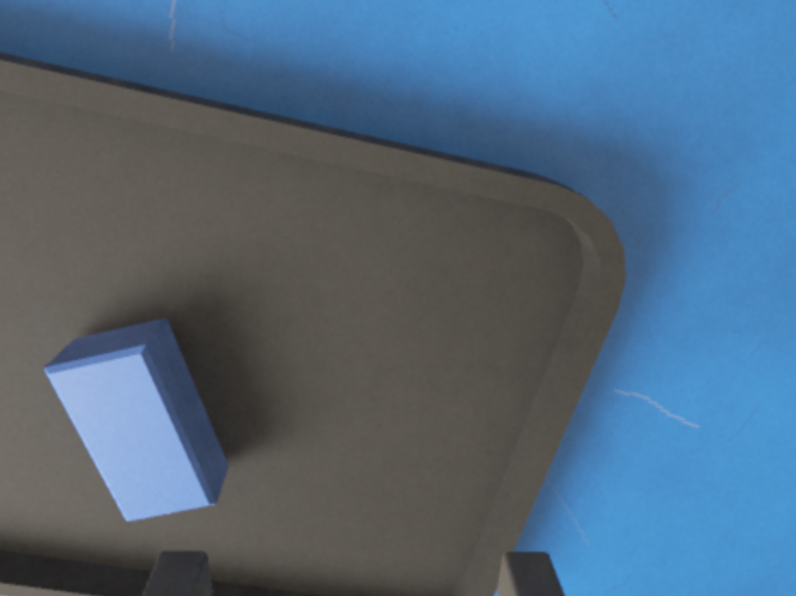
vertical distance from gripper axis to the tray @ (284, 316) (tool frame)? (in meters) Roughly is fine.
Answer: Up: 0.04m
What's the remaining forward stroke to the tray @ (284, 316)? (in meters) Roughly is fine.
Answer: About 0.05m
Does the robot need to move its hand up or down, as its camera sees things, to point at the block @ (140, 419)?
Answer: Up
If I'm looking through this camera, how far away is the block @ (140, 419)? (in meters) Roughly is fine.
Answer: About 0.15m
